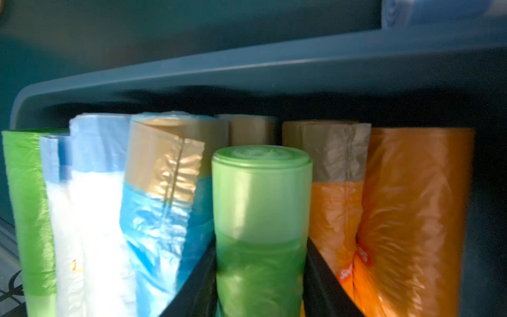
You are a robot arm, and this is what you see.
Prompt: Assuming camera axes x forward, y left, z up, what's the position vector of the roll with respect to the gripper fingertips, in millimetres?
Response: (-27, 2, 32)

